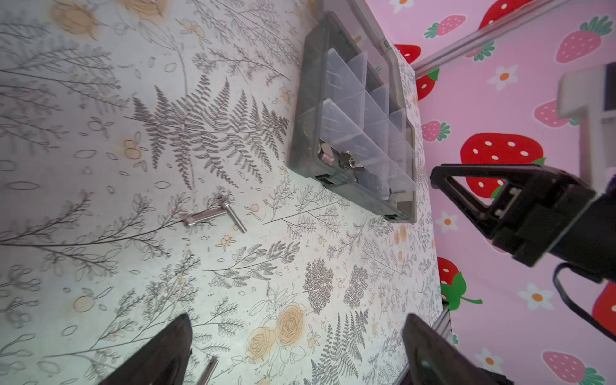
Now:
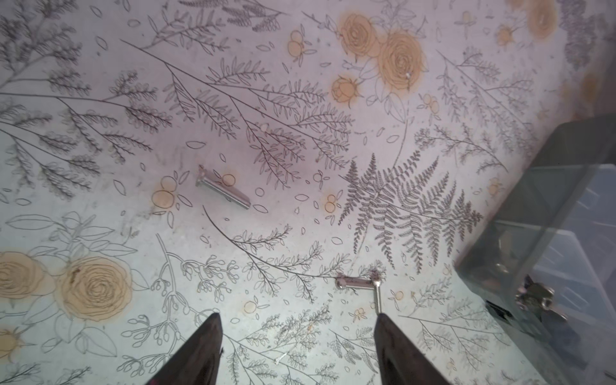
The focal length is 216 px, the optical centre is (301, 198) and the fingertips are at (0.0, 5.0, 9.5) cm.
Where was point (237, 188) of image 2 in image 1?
out of view
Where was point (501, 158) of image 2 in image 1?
[280, 70]
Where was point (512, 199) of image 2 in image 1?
[299, 99]
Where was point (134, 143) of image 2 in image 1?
out of view
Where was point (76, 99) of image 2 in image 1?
out of view
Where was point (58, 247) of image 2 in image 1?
out of view
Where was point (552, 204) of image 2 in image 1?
[316, 88]
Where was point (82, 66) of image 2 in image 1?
out of view
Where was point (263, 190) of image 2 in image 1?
[12, 162]
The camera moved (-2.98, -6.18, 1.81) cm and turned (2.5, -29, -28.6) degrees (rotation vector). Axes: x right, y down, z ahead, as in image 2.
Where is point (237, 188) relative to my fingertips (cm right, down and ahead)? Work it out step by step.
Same point in image 1: out of view, so can't triangulate
Depth ≈ 15.1 cm
Right of the camera = (x - centre x) × depth / focal length = (237 - 301) × 15.1 / 216 = -4.5 cm
Down from the camera = (y - centre y) × depth / focal length = (188 - 198) × 15.1 / 216 = -0.7 cm
From the fingertips = (right, down, depth) - fingertips = (-4.5, -0.7, 15.1) - (0.0, 5.0, 9.5) = (-4.5, -5.7, 5.6) cm
Would the fingertips close on that exact spot? no
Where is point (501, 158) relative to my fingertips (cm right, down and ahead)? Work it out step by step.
Same point in image 1: (280, 70)
Lens distortion: small, but non-square pixels can throw off triangulation
Depth ≈ 21.6 cm
Right of the camera ≈ 20.2 cm
Down from the camera ≈ -3.8 cm
From the fingertips = (right, down, depth) - fingertips = (20.2, -3.8, 21.6) - (0.0, 5.0, 9.5) = (20.2, -8.8, 12.1) cm
Would the fingertips close on that exact spot? no
